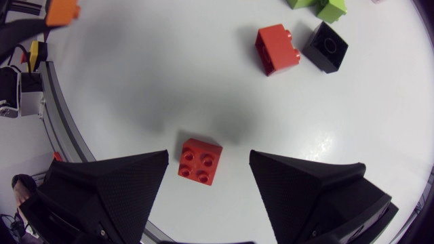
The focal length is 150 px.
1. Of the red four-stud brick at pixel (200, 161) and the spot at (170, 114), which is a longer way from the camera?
spot at (170, 114)
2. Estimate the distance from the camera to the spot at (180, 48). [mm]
134
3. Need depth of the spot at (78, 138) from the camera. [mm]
173
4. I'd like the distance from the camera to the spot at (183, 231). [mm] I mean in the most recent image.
160
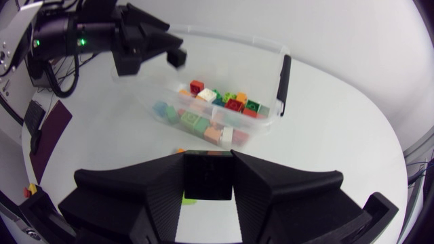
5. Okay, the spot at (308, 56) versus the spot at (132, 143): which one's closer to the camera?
spot at (132, 143)
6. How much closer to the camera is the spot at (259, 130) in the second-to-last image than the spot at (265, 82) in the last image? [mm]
181
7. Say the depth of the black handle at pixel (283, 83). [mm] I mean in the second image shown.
180
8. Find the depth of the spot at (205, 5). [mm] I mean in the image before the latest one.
124
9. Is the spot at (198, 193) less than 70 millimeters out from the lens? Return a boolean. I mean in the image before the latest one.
false
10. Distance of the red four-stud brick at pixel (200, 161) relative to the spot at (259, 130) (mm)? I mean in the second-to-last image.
57
